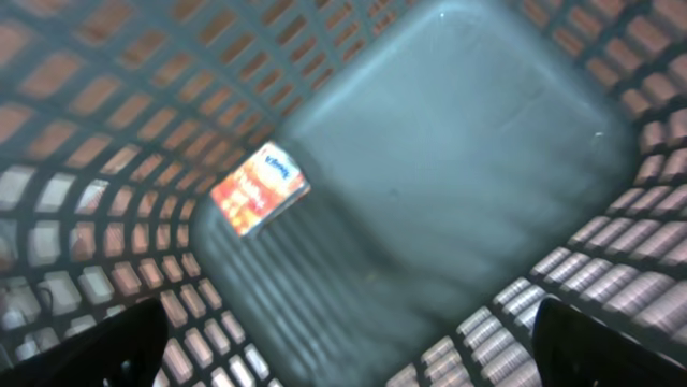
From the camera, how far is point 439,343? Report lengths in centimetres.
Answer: 27.3 cm
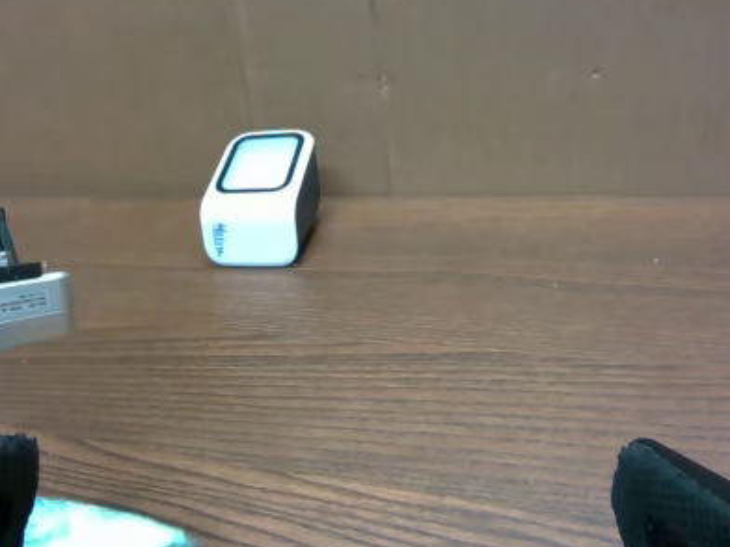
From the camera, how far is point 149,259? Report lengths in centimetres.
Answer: 57.5 cm
